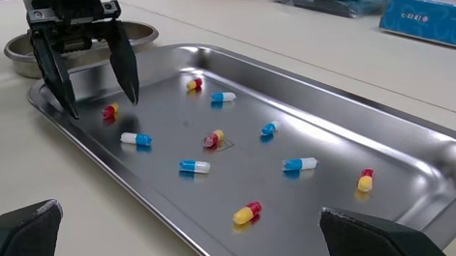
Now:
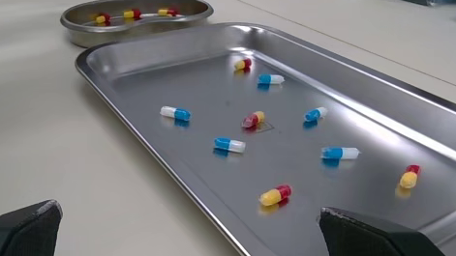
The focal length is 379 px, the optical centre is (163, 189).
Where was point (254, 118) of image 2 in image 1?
[214, 137]
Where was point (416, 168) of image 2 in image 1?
[370, 172]
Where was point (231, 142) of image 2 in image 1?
[196, 163]
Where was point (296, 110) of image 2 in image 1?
[252, 125]
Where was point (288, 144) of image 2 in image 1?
[250, 160]
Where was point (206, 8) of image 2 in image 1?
[151, 31]
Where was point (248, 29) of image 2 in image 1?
[195, 49]
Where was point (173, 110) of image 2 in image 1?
[134, 136]
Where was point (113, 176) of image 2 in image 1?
[82, 210]
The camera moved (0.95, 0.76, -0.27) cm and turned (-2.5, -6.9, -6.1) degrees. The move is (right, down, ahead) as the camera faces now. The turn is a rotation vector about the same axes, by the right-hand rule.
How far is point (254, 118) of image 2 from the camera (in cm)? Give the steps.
Match in image 1: (214, 137)
Lens distortion: small
Corrected for the turn = (214, 137) rotated by (2.5, 6.9, 6.1) degrees = (268, 127)
Disparity in x = 268 - 254 = 14 px
Pixels from centre = 268 - 163 = 105 px
Depth = (focal length * move right - pixels from centre * move ahead) / disparity = (379 * 0.95 - 105 * (-0.27)) / 14 = (360.05 - (-28.35)) / 14 = 388.4 / 14 = 27.7 cm
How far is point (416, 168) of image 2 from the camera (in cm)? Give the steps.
Match in image 1: (370, 172)
Lens distortion: too large to triangulate
Estimated depth ≈ 23.4 cm
